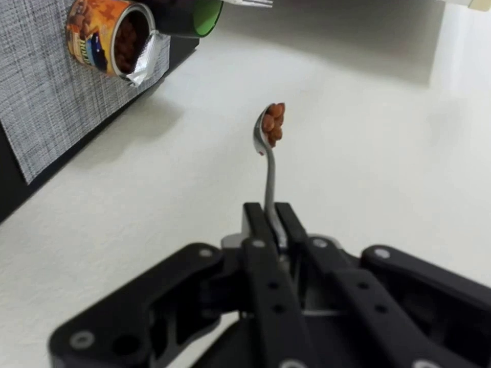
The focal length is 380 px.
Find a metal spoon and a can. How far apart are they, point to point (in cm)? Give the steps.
Metal spoon: at (272, 215), depth ≈ 15.5 cm
Can: at (106, 42), depth ≈ 38.5 cm
Gap across the image ≈ 20.1 cm
Depth gap = 38.5 − 15.5 = 23.0 cm
Total distance = √(gap across the image² + depth gap²) = √(20.1² + 23.0²) = 30.5 cm
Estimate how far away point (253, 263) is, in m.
0.11
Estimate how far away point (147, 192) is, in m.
0.47
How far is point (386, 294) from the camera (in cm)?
9.4
